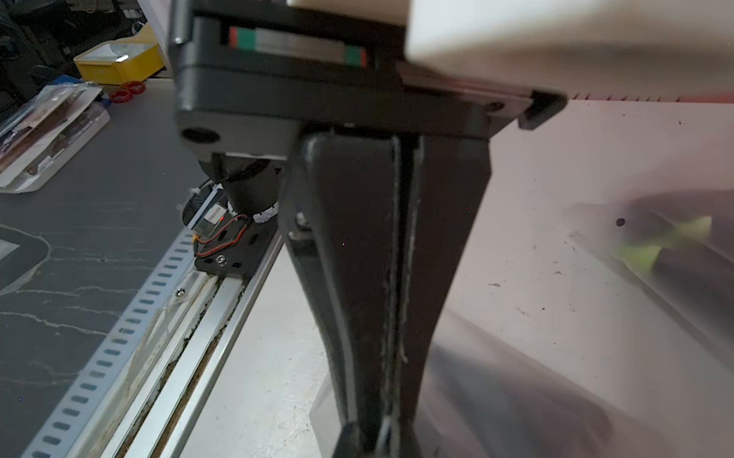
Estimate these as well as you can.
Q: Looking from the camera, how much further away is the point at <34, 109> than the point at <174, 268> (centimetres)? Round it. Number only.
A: 20
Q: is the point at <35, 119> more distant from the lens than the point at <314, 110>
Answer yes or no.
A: yes
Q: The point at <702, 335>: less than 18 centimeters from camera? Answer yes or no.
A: no
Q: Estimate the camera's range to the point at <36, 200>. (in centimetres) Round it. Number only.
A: 60
